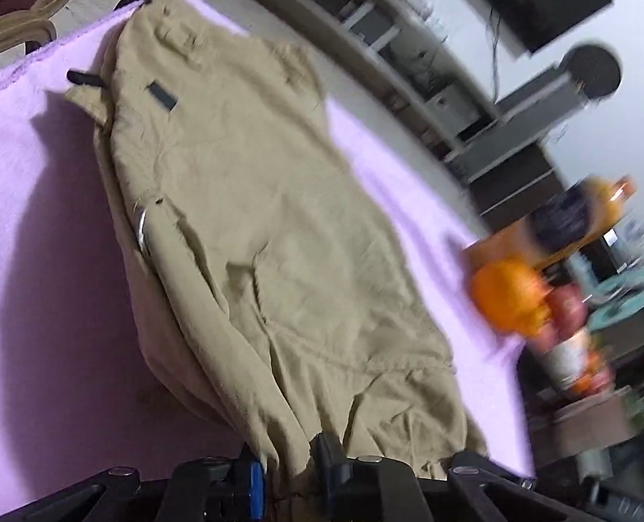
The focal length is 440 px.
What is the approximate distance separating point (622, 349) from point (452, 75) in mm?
1836

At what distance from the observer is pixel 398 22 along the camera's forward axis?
2.061 metres

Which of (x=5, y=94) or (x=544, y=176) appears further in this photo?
(x=544, y=176)

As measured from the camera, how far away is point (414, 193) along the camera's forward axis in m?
0.643

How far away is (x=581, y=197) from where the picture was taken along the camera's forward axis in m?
0.558

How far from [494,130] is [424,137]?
0.415m

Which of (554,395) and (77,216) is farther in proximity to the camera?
(554,395)

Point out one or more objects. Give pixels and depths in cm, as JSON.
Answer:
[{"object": "juice bottle", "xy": [574, 216], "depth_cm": 56.3}]

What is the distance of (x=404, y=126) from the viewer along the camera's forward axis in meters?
2.398

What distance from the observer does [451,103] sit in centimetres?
230.3

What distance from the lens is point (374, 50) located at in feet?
6.831

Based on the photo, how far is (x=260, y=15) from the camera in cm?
186.0

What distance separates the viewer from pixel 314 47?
2.094 m

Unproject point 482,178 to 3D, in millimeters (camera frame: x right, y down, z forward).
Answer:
(981, -535, 2556)

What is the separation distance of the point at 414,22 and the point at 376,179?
6.145 ft

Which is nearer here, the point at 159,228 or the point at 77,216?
the point at 159,228

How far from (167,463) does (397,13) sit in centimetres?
237.7

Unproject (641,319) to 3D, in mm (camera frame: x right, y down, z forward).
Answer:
(1840, 243, 2022)
